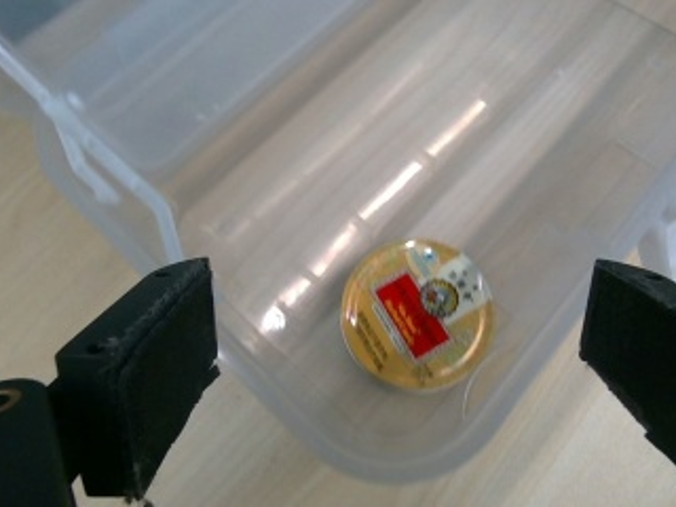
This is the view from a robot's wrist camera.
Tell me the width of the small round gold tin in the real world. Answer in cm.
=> 7 centimeters
